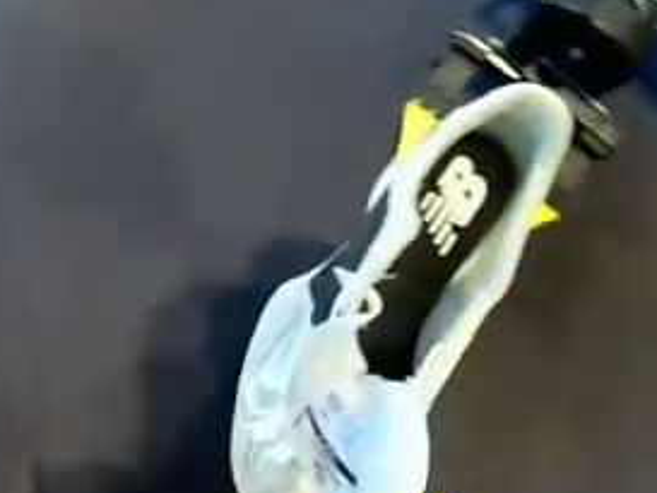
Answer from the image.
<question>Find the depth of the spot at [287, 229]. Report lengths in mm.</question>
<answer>334 millimeters</answer>
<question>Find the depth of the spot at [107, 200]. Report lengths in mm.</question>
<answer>323 millimeters</answer>
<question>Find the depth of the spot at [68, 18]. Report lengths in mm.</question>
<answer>339 millimeters</answer>
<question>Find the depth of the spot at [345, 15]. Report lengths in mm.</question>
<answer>364 millimeters</answer>
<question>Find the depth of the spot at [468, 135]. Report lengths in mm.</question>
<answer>313 millimeters</answer>
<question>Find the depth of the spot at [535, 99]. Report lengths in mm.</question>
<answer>240 millimeters</answer>
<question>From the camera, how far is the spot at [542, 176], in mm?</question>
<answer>262 millimeters</answer>
